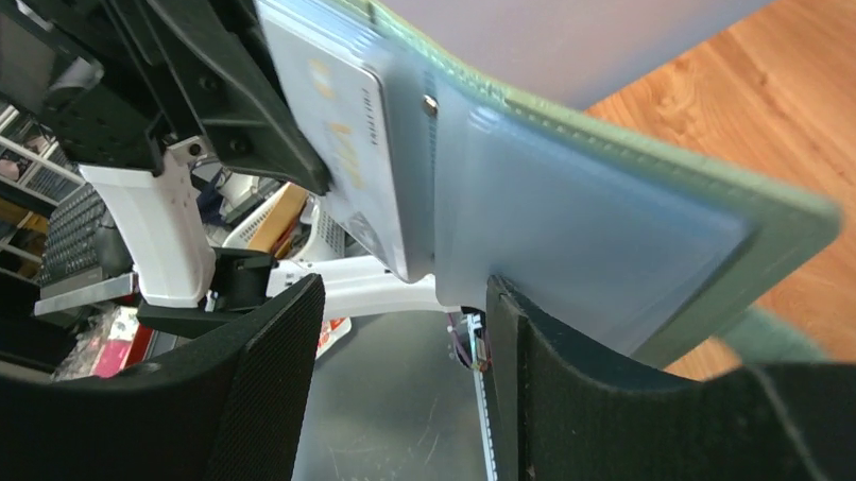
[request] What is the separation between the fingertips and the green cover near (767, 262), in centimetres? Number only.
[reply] 9.6
